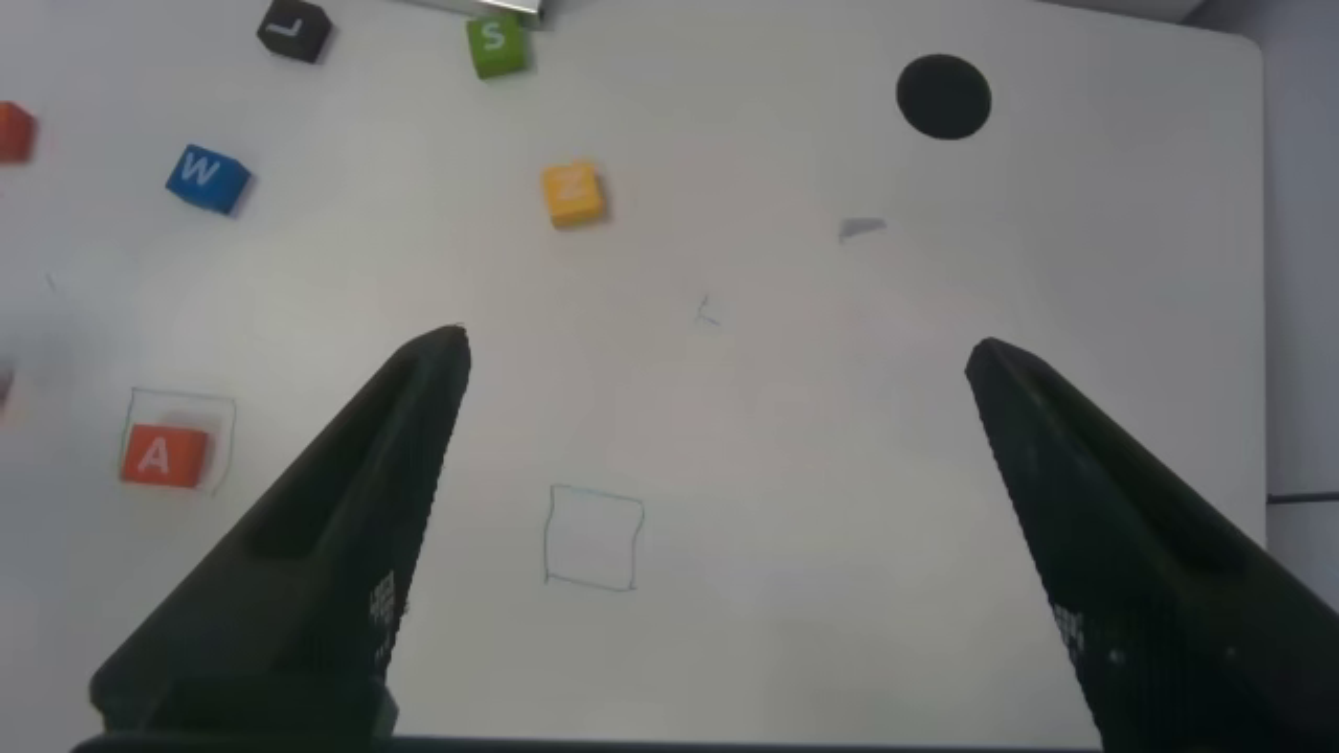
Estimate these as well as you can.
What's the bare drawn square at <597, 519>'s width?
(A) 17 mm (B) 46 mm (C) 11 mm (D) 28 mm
(B)

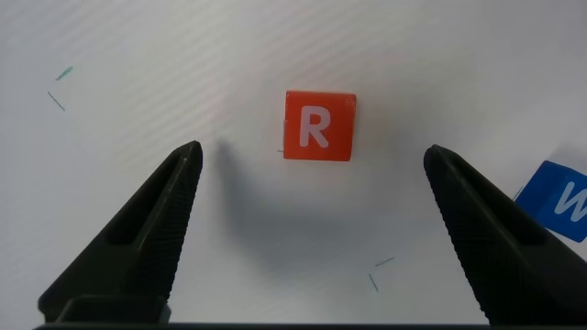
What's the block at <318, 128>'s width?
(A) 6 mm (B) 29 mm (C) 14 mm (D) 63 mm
(B)

